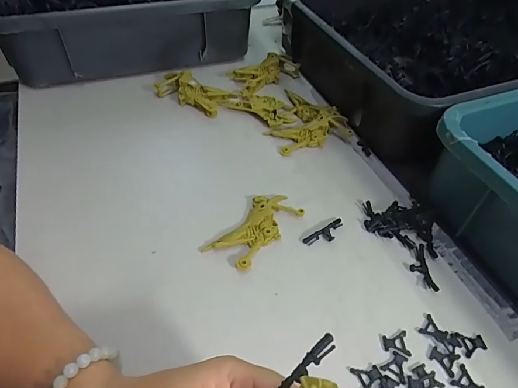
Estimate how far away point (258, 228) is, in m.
0.361
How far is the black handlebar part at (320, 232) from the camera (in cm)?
37.0
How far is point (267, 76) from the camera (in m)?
0.532
